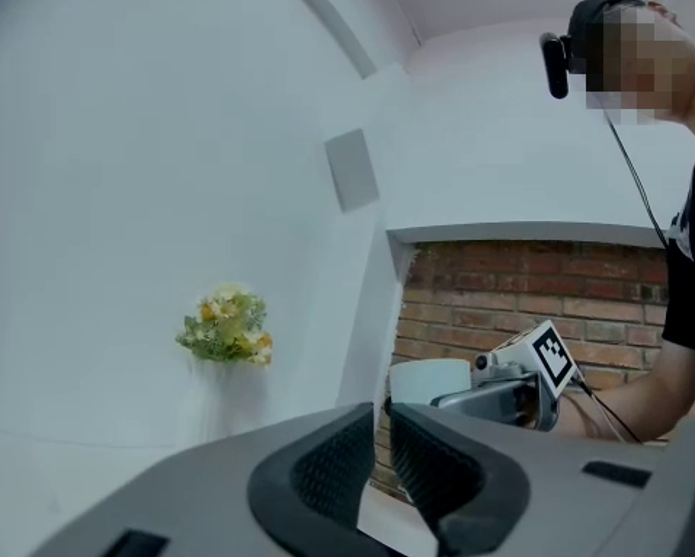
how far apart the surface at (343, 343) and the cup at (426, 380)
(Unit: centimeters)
41.1
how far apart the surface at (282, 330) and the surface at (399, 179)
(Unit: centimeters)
58.5
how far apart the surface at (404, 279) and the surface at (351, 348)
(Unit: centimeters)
30.3
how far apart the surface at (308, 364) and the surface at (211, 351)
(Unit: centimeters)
32.0
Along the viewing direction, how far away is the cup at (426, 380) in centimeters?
14.1
